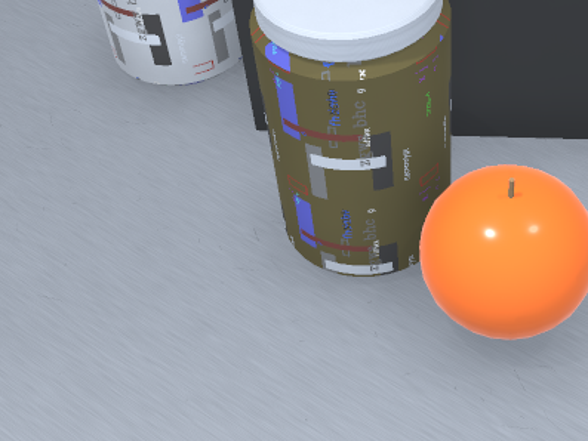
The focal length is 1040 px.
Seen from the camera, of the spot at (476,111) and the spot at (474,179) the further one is the spot at (476,111).
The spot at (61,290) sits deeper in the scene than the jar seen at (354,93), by 11.3 cm.
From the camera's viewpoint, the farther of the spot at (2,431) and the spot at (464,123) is the spot at (464,123).
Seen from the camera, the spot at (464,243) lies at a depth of 43.9 cm.
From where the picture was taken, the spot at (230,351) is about 49.7 cm away.
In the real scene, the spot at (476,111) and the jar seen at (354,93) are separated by 15.9 cm, point to point.
